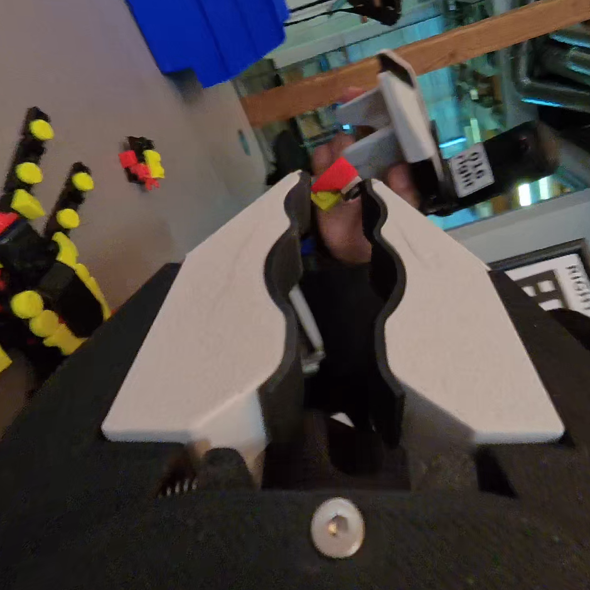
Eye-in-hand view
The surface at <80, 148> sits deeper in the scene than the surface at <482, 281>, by 13 centimeters.
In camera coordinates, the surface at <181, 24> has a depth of 31 centimeters.
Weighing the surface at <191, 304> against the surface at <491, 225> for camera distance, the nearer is the surface at <191, 304>.
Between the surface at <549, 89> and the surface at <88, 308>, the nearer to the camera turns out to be the surface at <88, 308>.
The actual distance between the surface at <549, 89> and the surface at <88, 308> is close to 405 centimeters.
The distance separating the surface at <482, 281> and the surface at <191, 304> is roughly 6 centimeters.
